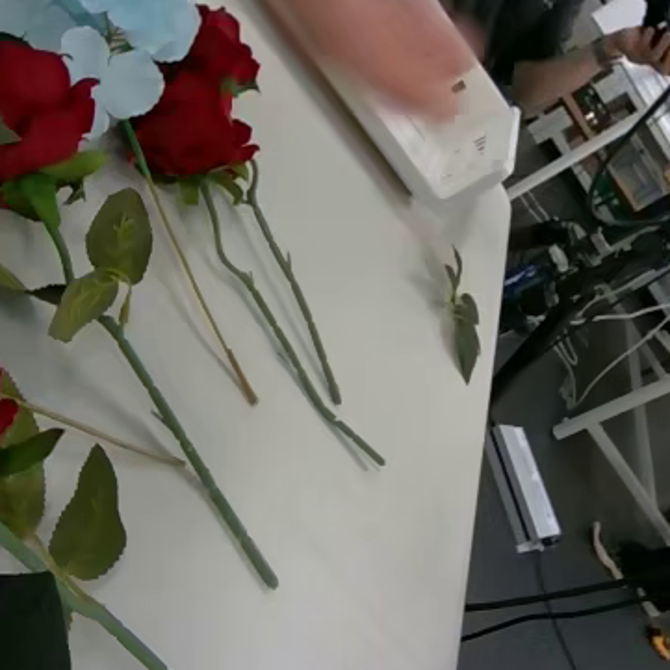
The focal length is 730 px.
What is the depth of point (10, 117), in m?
0.324
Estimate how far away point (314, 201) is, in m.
0.659
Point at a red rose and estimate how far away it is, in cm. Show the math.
Pixel: (41, 99)
Endpoints: (22, 43), (22, 175)
Apparent span = 175 - 43 = 132 px
Real span ≈ 6.1 cm
Distance = focal length * real span / apparent span = 730 * 6.1 / 132 = 33.7 cm
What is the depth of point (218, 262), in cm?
50.0
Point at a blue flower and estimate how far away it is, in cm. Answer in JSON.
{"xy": [125, 82], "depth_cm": 40.0}
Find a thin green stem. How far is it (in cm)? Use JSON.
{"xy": [283, 260], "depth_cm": 55.8}
